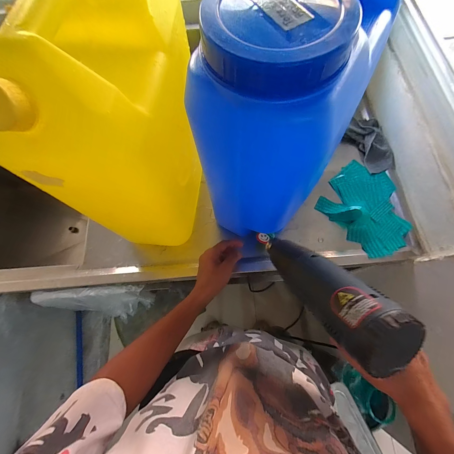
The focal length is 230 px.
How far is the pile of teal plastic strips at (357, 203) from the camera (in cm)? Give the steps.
Edge pixels: (333, 177), (405, 246)
True span ≈ 24.7 cm
Apparent span = sqrt((405 - 333)^2 + (246 - 177)^2) = 100 px
Distance = focal length * true span / apparent span = 230 * 24.7 / 100 = 56.8 cm
